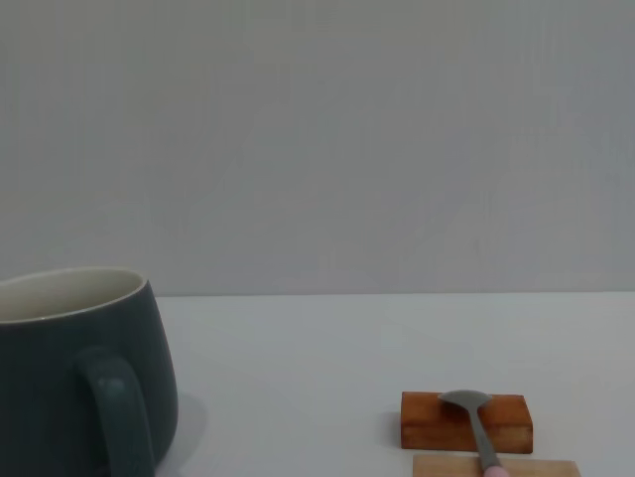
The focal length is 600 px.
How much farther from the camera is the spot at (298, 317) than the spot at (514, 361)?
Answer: 9.3 centimeters.
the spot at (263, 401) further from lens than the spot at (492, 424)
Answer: Yes.
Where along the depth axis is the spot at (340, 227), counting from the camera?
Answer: 50.2 centimeters.
